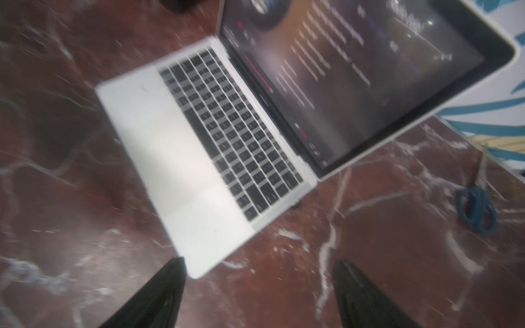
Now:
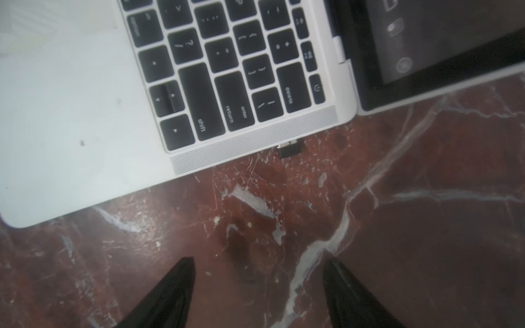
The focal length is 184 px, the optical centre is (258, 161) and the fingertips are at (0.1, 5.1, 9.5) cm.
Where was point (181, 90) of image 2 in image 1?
[247, 196]
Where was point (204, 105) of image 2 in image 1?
[258, 199]
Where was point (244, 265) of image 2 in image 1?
[295, 268]
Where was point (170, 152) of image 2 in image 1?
[250, 222]
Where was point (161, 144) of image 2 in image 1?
[245, 220]
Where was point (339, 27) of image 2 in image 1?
[298, 151]
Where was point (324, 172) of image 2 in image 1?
[314, 210]
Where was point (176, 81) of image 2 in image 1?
[245, 193]
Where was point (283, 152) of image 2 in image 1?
[294, 206]
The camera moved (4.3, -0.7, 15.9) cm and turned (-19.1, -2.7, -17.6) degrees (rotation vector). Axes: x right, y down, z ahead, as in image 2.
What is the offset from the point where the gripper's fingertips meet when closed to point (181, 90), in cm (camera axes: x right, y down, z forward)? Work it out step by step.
In image 1: (247, 196)
Lens distortion: small
Without the rotation = (247, 196) rotated by (19.1, 2.7, 17.6) degrees = (255, 131)
Disparity in x = 255 - 181 = 74 px
Pixels from centre = 255 - 258 = -3 px
Depth = (focal length × move right - pixels from centre × move ahead) / disparity = (184 × 4.3 - (-3) × 15.9) / 74 = (791.2 - (-47.7)) / 74 = 838.9 / 74 = 11.3 cm
Right of the camera ≈ -4.7 cm
Down from the camera ≈ -4.1 cm
Offset = (right, down, depth) - fingertips = (-4.7, -4.1, 11.3) - (0.1, 5.1, 9.5) = (-4.8, -9.2, 1.8) cm
Would the fingertips close on that exact spot? no
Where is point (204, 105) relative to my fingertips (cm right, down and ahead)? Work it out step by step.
In image 1: (258, 199)
Lens distortion: small
Without the rotation = (258, 199) rotated by (19.1, 2.7, 17.6) degrees = (265, 138)
Disparity in x = 265 - 204 = 61 px
Pixels from centre = 265 - 258 = 7 px
Depth = (focal length × move right - pixels from centre × move ahead) / disparity = (184 × 4.3 - 7 × 15.9) / 61 = (791.2 - 111.3) / 61 = 679.9 / 61 = 11.1 cm
Right of the camera ≈ -3.2 cm
Down from the camera ≈ -3.1 cm
Offset = (right, down, depth) - fingertips = (-3.2, -3.1, 11.1) - (0.1, 5.1, 9.5) = (-3.3, -8.2, 1.6) cm
Would the fingertips close on that exact spot? no
